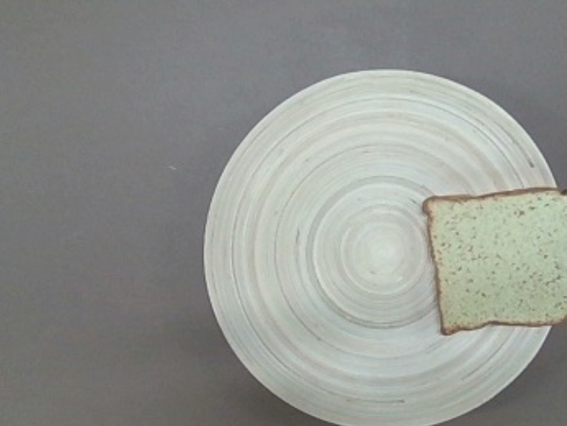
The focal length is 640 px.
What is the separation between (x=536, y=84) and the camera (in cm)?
52.9

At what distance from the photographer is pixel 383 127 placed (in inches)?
20.55

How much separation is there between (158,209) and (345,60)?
0.207 meters

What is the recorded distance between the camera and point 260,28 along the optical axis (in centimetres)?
54.7

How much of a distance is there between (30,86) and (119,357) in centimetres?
25.0

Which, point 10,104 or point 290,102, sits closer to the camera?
point 290,102

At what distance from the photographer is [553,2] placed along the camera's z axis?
1.715ft

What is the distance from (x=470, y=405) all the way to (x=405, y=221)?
0.165 m

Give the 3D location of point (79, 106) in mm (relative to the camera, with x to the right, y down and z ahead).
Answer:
(-175, -92, 564)

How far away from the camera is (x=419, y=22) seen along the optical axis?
1.755 ft

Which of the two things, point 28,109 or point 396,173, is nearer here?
point 396,173

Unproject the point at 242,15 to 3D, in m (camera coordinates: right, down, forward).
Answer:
(-0.034, -0.166, 0.547)

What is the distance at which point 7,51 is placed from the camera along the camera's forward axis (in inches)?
22.30

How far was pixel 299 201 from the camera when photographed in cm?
54.2

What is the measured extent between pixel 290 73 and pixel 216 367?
0.267 meters

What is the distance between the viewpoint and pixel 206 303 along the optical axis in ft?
1.868

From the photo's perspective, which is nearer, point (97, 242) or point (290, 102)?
point (290, 102)

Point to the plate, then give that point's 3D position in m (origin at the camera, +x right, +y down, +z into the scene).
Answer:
[332, 254], at (0.043, 0.036, 0.547)

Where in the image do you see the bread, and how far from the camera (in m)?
(521, 259), 0.490 m
